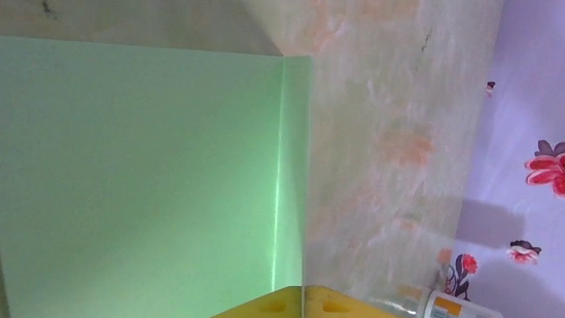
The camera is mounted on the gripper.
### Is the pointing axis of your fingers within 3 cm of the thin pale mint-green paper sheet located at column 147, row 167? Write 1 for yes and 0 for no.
0

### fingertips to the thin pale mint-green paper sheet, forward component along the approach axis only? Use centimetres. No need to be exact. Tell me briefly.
The thin pale mint-green paper sheet is 2 cm ahead.

